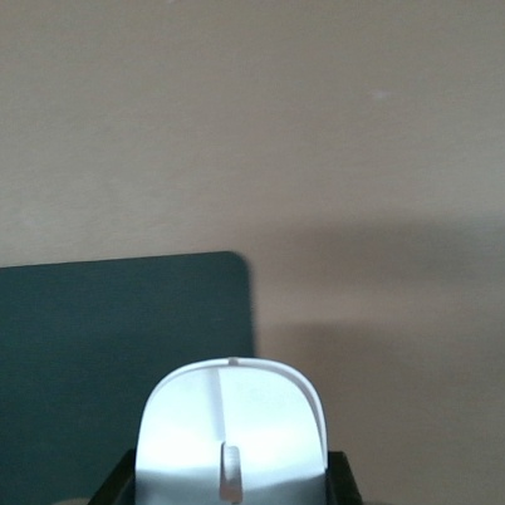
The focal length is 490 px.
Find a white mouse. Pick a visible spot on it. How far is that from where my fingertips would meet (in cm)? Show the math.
Where the fingertips would meet: pixel (234, 490), depth ≈ 16.4 cm
White mouse: pixel (231, 452), depth ≈ 13.3 cm
Forward = object depth − fingertip depth = 13.3 − 16.4 = -3.1 cm
Right of the fingertips ≈ 0.1 cm
Down from the fingertips ≈ -2.2 cm
Distance = √(forward² + right² + down²) = √((-3.1)² + 0.1² + (-2.2)²) = 3.8 cm
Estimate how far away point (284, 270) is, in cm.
23.6
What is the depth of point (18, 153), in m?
0.23
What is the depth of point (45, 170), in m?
0.23
